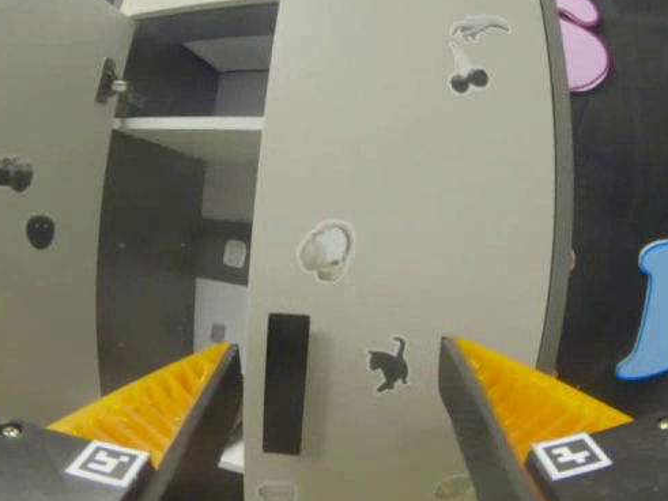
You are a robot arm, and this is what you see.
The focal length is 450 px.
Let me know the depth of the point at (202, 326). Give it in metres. approx. 0.761m
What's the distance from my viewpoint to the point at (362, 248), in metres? approx. 0.354m
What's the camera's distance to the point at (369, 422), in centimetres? approx. 37.2cm
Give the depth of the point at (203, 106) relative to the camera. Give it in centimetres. approx. 67.2cm
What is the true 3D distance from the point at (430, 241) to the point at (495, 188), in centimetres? approx. 7.7cm
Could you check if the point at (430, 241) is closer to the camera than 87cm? yes
